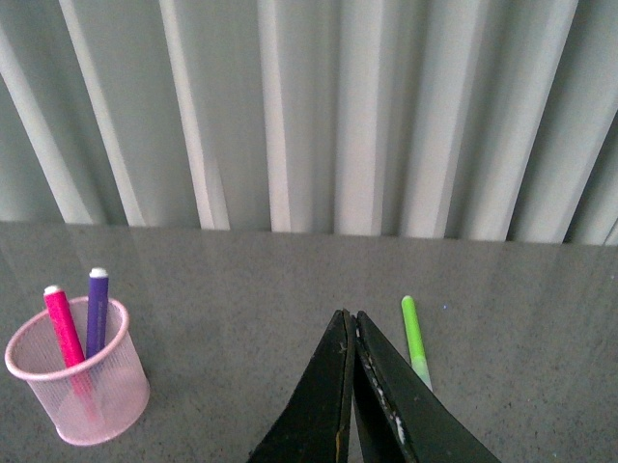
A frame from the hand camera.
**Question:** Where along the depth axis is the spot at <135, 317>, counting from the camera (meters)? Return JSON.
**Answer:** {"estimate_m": 0.478}

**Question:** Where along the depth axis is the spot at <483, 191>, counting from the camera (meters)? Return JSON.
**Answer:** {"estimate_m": 0.595}

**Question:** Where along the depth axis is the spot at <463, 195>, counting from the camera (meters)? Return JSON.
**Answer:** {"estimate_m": 0.624}

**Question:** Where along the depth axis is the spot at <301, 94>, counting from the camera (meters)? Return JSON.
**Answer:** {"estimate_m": 0.537}

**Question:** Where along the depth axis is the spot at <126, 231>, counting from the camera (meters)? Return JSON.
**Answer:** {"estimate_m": 0.657}

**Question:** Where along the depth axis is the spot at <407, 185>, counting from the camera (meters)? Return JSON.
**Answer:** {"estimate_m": 0.616}

